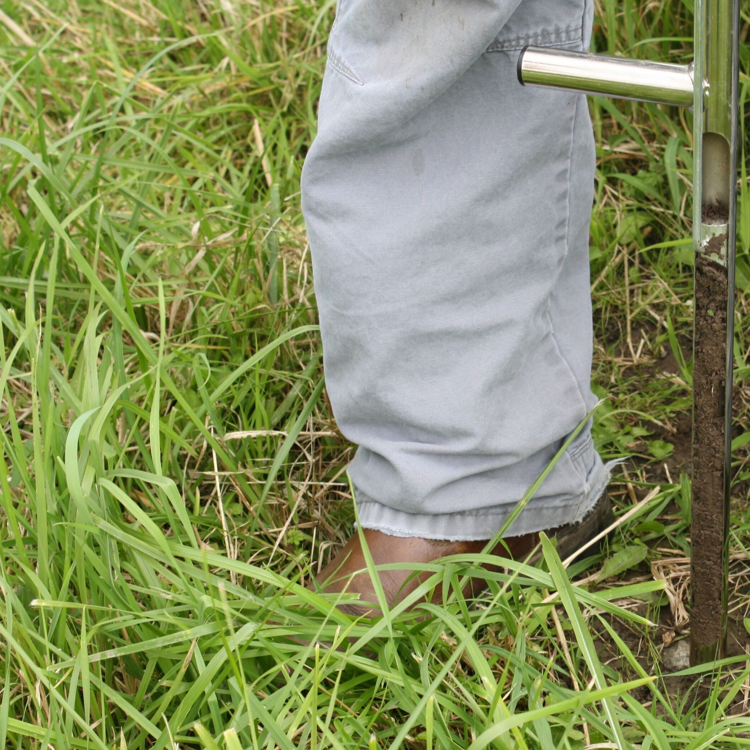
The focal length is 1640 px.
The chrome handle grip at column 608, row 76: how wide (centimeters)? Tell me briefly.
About 2.1 centimetres, judging by the image.
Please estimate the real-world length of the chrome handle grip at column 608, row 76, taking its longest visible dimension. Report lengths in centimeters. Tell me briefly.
Approximately 9.8 centimetres.
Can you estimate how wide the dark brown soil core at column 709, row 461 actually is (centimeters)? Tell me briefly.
Around 1.9 centimetres, I'd say.
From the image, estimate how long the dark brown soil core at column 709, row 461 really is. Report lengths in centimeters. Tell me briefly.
It's about 24.7 centimetres long.
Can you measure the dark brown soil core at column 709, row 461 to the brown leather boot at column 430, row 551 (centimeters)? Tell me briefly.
Just about 23.0 centimetres.
